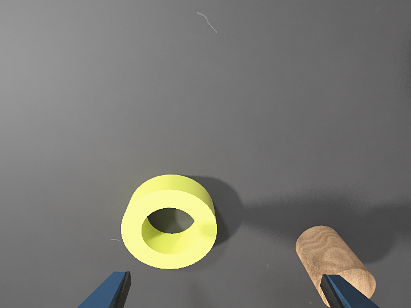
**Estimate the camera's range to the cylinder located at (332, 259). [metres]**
0.147 m from the camera.

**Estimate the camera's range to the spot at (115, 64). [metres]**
0.131 m from the camera.

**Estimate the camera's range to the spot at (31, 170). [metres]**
0.149 m from the camera.

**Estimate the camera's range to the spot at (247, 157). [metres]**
0.154 m from the camera.

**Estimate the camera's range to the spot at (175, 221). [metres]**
0.166 m from the camera.

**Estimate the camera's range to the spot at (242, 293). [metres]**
0.192 m from the camera.

